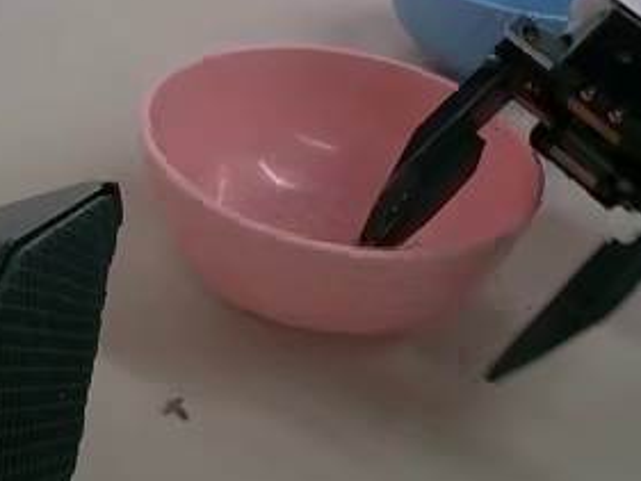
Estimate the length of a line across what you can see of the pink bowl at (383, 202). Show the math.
Real span ≈ 11.1 cm
Opposite edges: (143, 149), (522, 233)
Span in the image = √((522 − 143)² + (233 − 149)²) = 388 px
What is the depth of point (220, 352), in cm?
26.9
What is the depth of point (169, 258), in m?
0.30
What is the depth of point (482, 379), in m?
0.28
